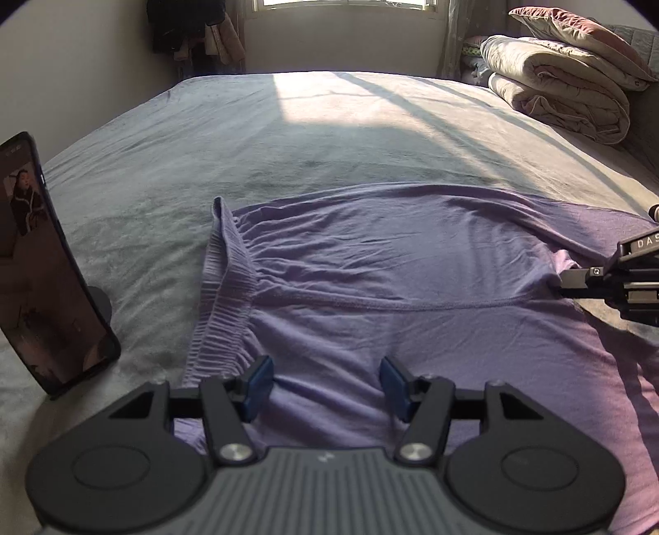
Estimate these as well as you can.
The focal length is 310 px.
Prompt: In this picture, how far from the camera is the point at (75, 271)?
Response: It's about 142 millimeters away.

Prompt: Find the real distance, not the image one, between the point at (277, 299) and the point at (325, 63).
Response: Estimated: 2408 millimeters.

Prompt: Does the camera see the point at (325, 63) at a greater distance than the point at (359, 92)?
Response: Yep.

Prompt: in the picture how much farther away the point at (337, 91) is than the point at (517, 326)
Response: Around 559 millimeters, I think.

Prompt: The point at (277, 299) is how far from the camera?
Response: Around 196 millimeters.

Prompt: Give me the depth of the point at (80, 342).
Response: Estimated at 153 millimeters.

